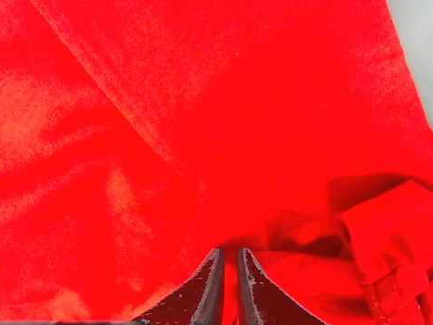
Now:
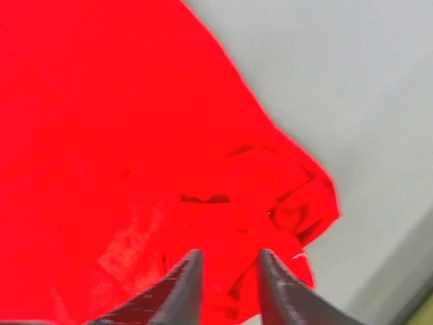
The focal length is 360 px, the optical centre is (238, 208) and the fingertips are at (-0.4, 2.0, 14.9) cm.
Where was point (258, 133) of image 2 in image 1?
[411, 155]
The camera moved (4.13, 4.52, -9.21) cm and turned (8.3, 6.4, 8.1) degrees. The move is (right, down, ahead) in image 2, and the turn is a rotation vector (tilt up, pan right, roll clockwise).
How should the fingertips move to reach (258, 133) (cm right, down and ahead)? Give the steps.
Same point in image 1: (411, 155)
Lens distortion: small
Corrected for the turn = (411, 155) rotated by (-8.3, -6.4, -8.1) degrees = (357, 189)
Parallax in x = 357 - 258 = 99 px
Pixels from centre = 357 - 238 = 119 px
Depth = (focal length · move right - pixels from centre · move ahead) / parallax = (360 · 4.13 - 119 · (-9.21)) / 99 = (1486.8 - (-1095.99)) / 99 = 2582.79 / 99 = 26.1 cm
Right of the camera = (x - centre x) · depth / focal length = (258 - 238) · 26.1 / 360 = 1.4 cm
Down from the camera = (y - centre y) · depth / focal length = (133 - 208) · 26.1 / 360 = -5.4 cm
From the fingertips = (right, down, depth) - fingertips = (1.4, -5.4, 26.1) - (-0.4, 2.0, 14.9) = (1.8, -7.4, 11.2) cm
Would closing now pinch that exact spot? no
